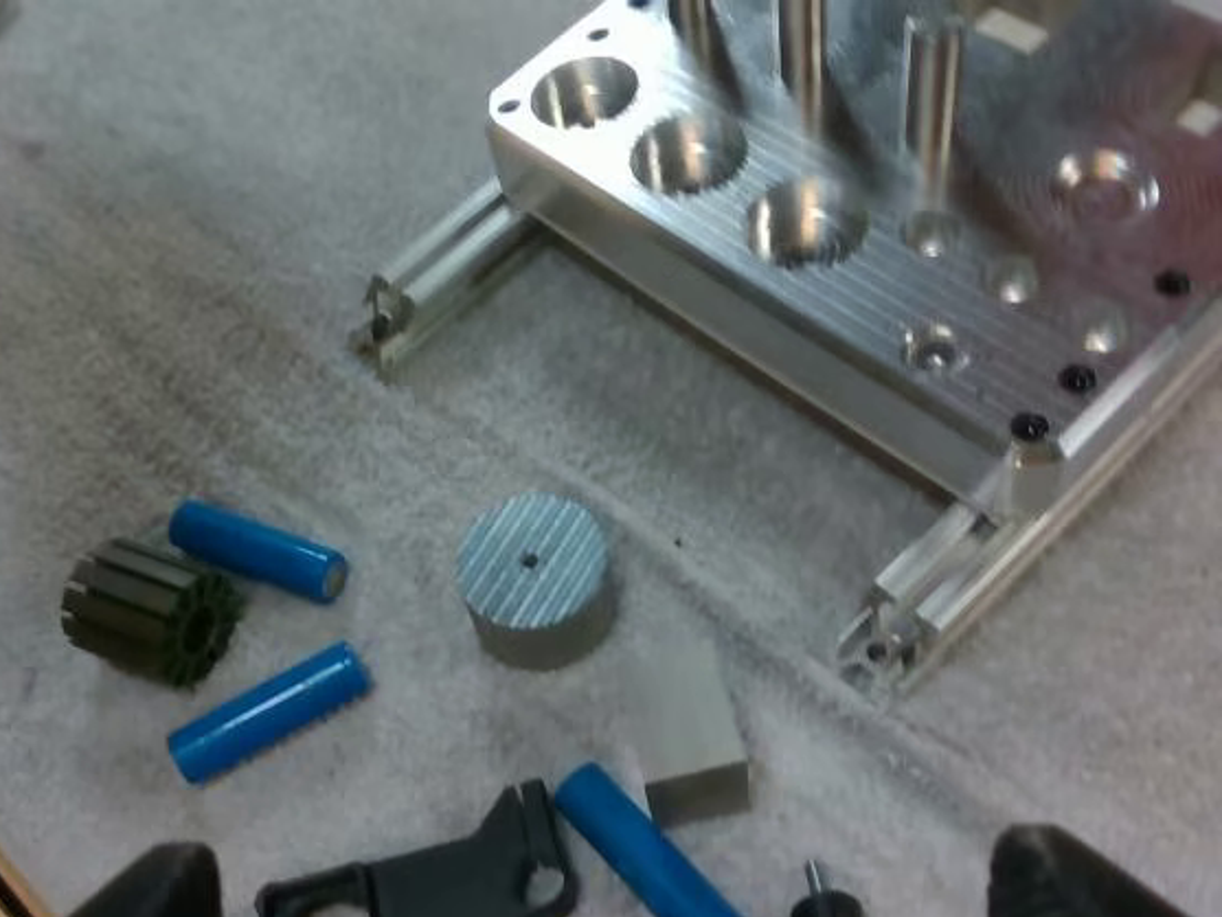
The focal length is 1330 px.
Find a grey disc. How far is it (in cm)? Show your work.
Location: (532, 564)
Endpoints: (521, 497), (549, 668)
Size in pixels = sqrt((549 - 521)**2 + (668 - 497)**2) = 173 px
True size ~ 5.7 cm
Distance = focal length * true size / size in pixels = 1330 * 5.7 / 173 = 43.8 cm
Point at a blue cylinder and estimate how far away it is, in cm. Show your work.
Location: (687, 904)
Endpoints: (626, 882), (669, 843)
Size in pixels = sqrt((669 - 626)**2 + (882 - 843)**2) = 58 px
True size ~ 1.6 cm
Distance = focal length * true size / size in pixels = 1330 * 1.6 / 58 = 36.7 cm
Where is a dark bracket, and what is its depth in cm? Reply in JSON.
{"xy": [464, 898], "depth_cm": 38.7}
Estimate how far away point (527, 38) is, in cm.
59.6
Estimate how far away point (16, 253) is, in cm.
58.1
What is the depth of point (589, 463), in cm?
47.3
